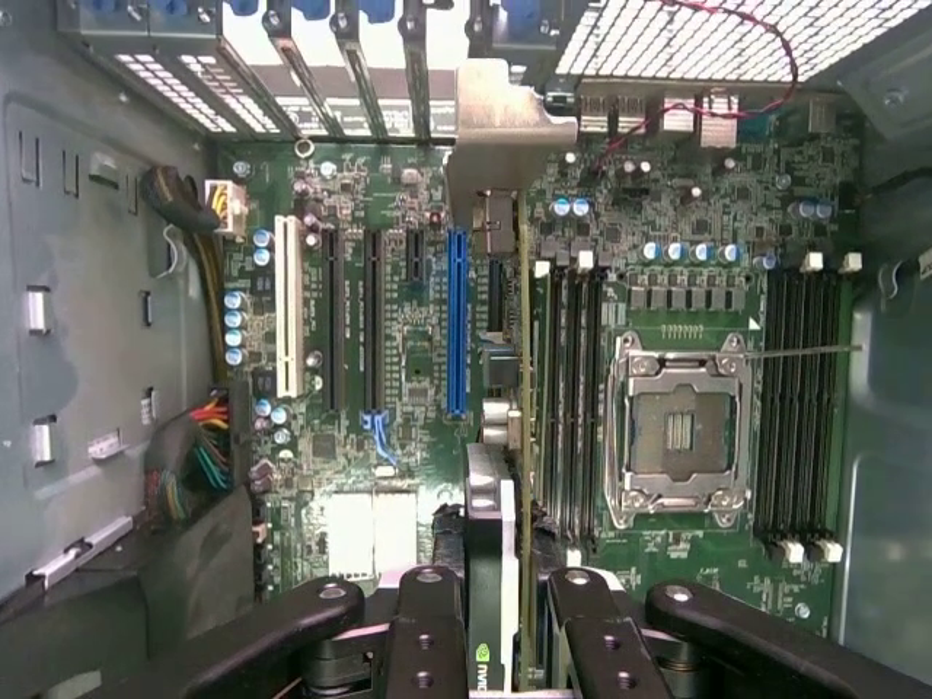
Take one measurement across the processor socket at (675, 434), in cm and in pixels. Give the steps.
Physical span ≈ 8.4 cm
Opposite edges: (675, 512), (677, 350)
Span in pixels = √((677 − 675)² + (512 − 350)²) = 162 px
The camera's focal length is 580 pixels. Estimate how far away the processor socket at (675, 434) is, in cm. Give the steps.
Depth = focal length × physical span ÷ span in pixels = 580 × 8.4 ÷ 162 = 30.1 cm
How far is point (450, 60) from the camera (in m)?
0.196
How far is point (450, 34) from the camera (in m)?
0.179
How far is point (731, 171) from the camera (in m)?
0.286
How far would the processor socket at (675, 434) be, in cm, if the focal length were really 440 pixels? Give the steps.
Depth = focal length × physical span ÷ span in pixels = 440 × 8.4 ÷ 162 = 22.8 cm
